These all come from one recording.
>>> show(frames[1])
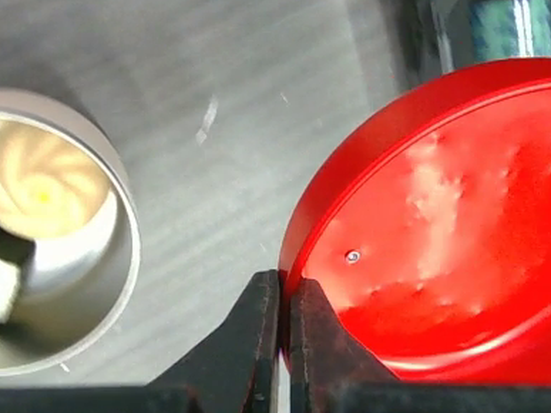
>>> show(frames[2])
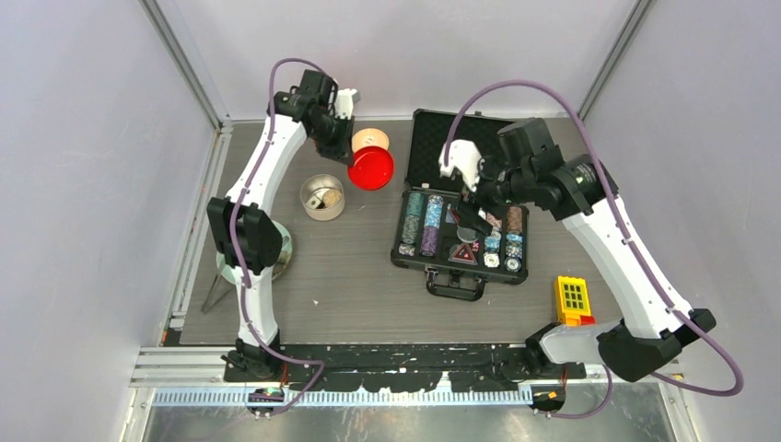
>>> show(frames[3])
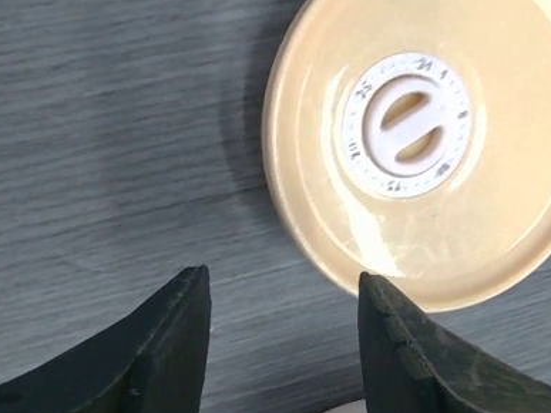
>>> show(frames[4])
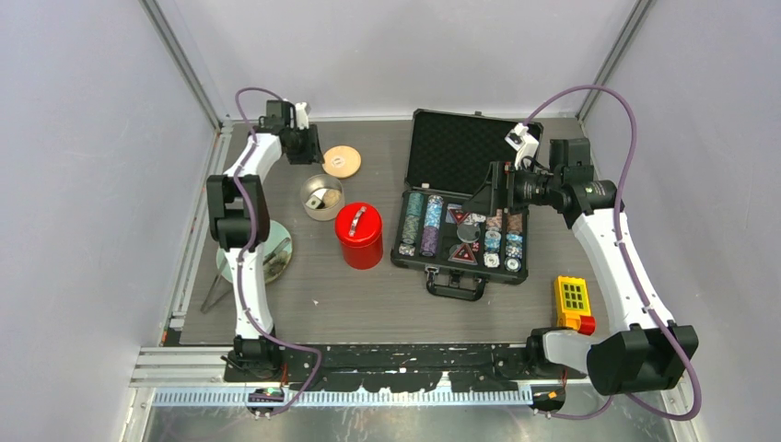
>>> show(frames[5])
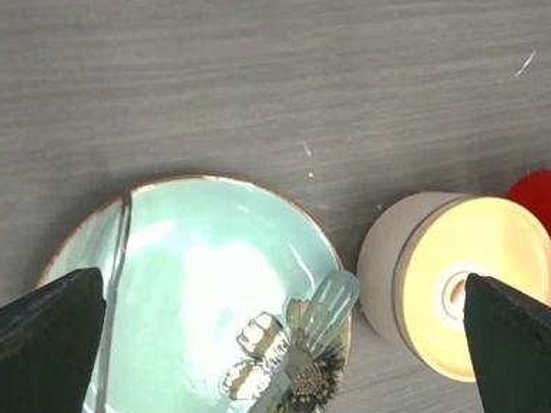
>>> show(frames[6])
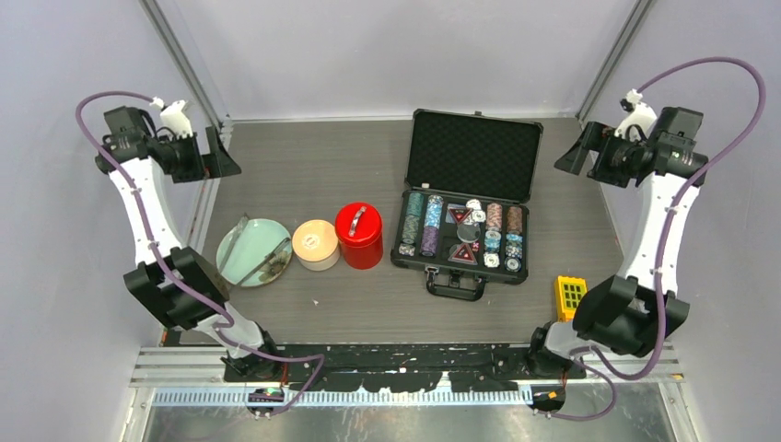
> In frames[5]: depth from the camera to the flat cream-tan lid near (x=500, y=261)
0.380 metres
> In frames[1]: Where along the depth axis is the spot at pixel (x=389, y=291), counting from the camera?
0.168 metres
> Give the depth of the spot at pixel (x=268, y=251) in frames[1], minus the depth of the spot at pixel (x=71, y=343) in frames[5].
0.226 metres
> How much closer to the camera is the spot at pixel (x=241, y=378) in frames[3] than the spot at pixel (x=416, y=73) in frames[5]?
0.229 metres
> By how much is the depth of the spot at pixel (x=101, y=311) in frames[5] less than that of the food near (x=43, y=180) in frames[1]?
0.117 metres
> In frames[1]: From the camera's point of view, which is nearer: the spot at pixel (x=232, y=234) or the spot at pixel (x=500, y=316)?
The spot at pixel (x=500, y=316)
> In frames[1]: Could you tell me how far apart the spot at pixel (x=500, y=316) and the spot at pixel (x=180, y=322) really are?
0.214 metres
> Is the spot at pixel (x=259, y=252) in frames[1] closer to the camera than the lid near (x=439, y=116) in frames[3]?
No
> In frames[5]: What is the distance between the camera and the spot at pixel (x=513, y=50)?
0.452 metres
